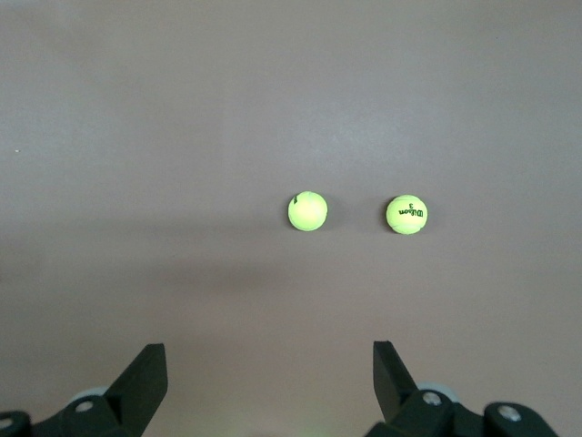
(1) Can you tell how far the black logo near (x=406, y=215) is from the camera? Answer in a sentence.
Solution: Measured from the camera, the black logo near (x=406, y=215) is 58.3 centimetres away.
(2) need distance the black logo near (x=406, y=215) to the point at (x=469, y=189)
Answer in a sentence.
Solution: Between the black logo near (x=406, y=215) and the point at (x=469, y=189), the distance is 15.2 centimetres.
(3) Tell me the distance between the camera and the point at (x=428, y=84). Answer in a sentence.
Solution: The point at (x=428, y=84) appears at a camera distance of 61.1 centimetres.
